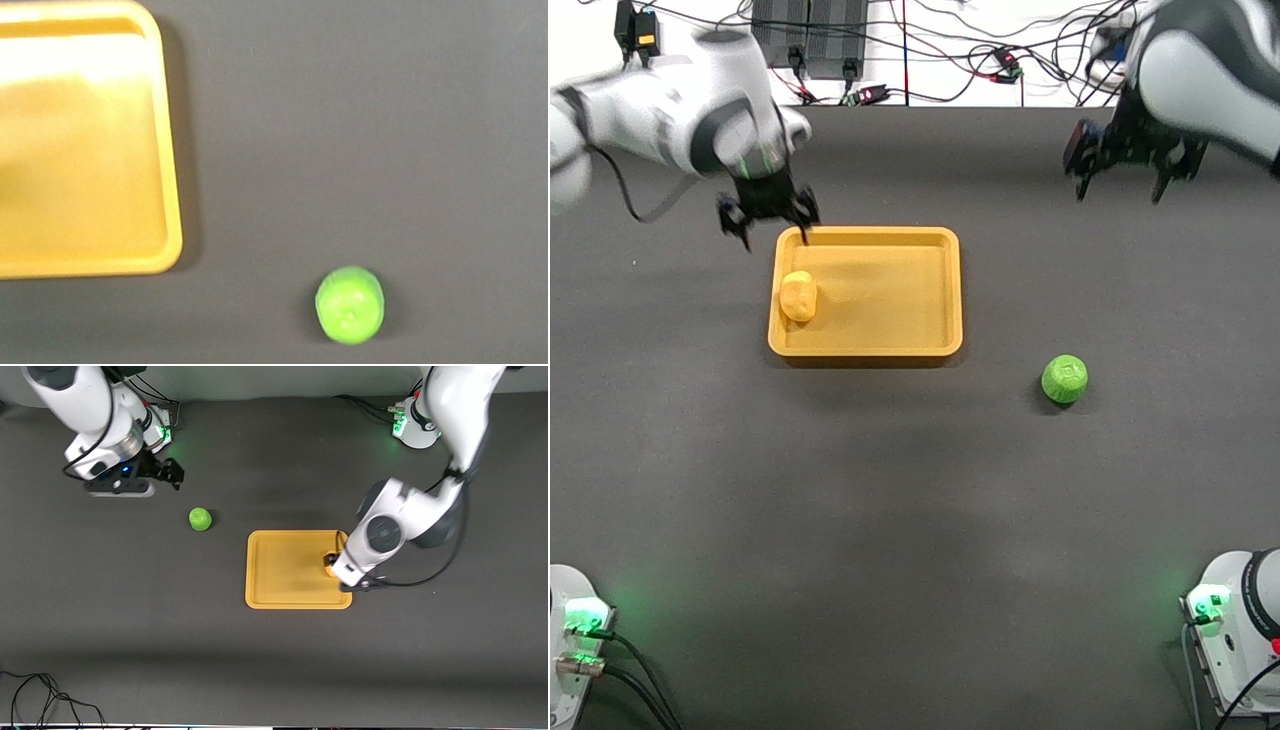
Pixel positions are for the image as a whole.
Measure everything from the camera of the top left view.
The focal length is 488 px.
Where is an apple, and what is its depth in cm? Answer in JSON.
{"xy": [350, 305], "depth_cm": 47.5}
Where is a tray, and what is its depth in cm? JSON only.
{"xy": [52, 149], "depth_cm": 50.9}
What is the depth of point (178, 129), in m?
0.51
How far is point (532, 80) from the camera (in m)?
0.49
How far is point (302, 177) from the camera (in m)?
0.52
